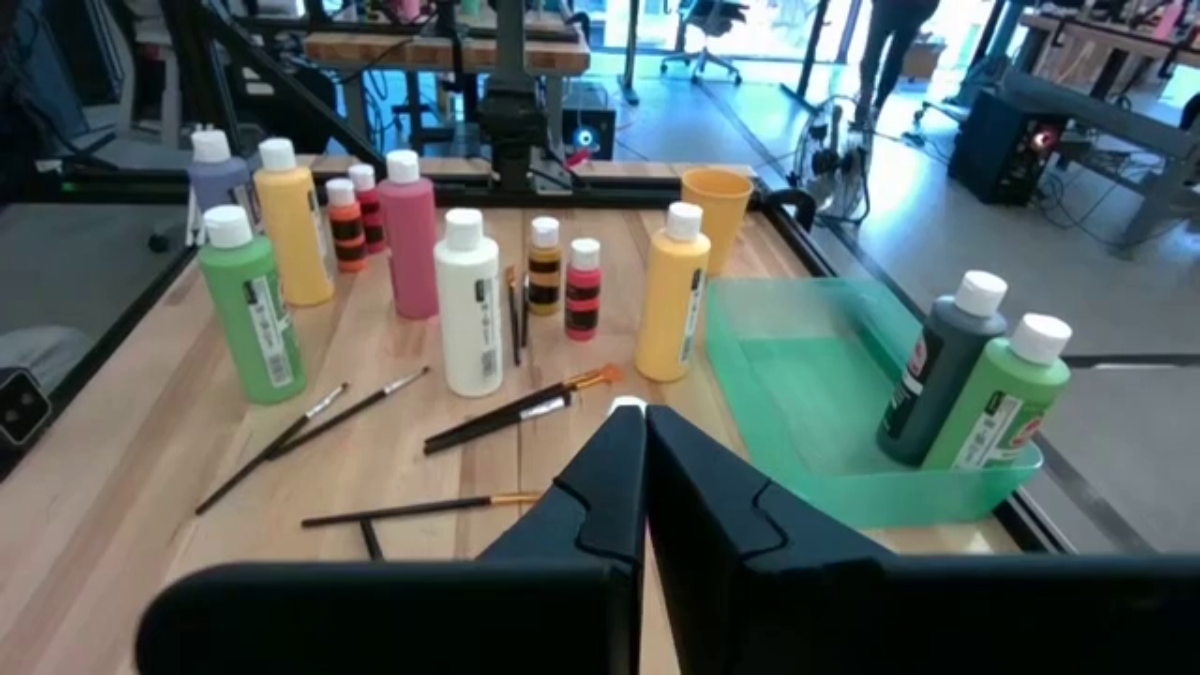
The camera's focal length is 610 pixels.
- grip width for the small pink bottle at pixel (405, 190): 4 cm
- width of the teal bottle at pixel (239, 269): 5 cm
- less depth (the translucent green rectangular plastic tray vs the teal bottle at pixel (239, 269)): the teal bottle
